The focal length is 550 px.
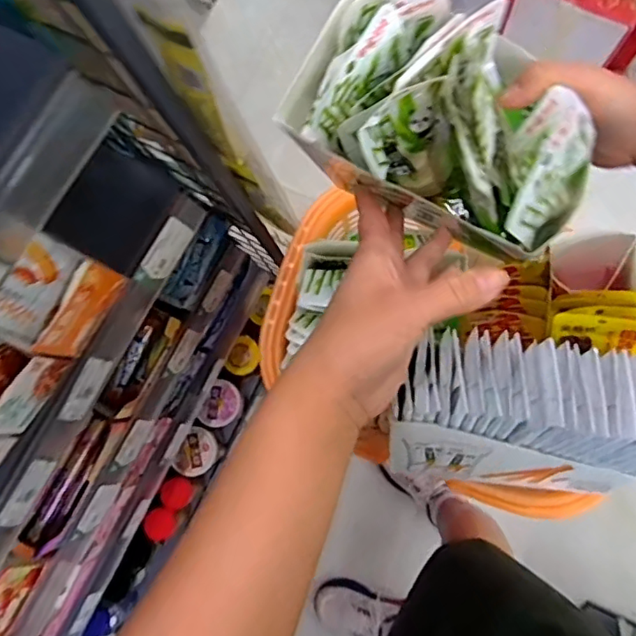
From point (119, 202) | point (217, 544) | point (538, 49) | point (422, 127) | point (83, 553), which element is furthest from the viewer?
point (538, 49)

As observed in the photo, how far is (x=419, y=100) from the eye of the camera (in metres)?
0.283

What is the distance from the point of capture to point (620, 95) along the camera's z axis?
30.1cm

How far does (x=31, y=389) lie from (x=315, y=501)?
320 millimetres

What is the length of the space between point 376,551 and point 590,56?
1145mm

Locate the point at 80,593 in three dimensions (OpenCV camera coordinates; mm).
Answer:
(-345, 392, 911)

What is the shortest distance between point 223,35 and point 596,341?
1286mm

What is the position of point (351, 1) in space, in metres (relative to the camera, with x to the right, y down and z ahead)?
(0.018, -0.170, 0.272)

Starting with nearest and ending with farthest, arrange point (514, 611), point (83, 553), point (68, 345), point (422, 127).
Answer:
point (422, 127), point (68, 345), point (514, 611), point (83, 553)

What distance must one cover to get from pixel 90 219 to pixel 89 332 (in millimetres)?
109

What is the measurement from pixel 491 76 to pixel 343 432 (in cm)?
23.0

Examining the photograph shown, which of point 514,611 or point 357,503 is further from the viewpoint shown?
point 357,503

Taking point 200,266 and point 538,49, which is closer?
point 200,266

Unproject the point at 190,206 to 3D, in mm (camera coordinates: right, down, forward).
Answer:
(-126, -114, 547)

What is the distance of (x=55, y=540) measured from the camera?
0.720 meters

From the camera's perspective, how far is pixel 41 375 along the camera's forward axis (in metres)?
0.490

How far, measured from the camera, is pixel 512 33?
1.035 m

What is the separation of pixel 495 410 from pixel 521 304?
162 millimetres

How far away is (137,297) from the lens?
54.3 centimetres

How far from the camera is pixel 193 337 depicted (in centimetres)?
76.3

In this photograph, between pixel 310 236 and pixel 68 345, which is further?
pixel 310 236

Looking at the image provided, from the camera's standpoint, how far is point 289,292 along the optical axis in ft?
2.061

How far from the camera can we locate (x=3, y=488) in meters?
0.514
